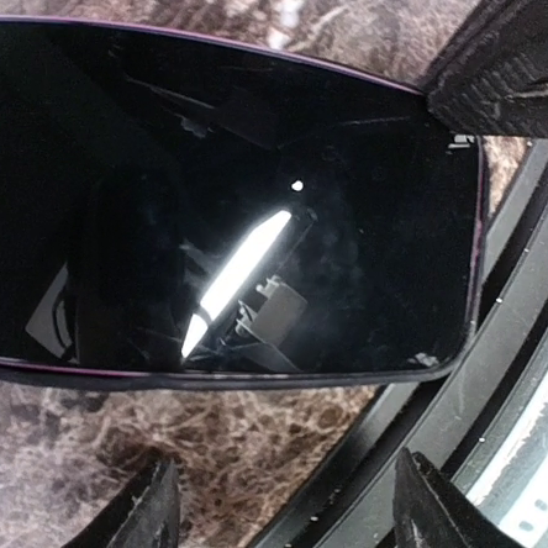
Name the horizontal side of the gripper, as seen in the picture, where the phone @ [177, 190] is.
left
To place the phone @ [177, 190] at the black table rail @ [535, 364], would a person move it down or up in the picture?
down
Which lateral direction should the black table rail @ [535, 364] be displaced in so that it is horizontally centred in the frame, the camera remaining stationary?
left
The black table rail @ [535, 364] is staying where it is; to get the phone @ [177, 190] there, must it go farther from the camera or closer to it?
farther
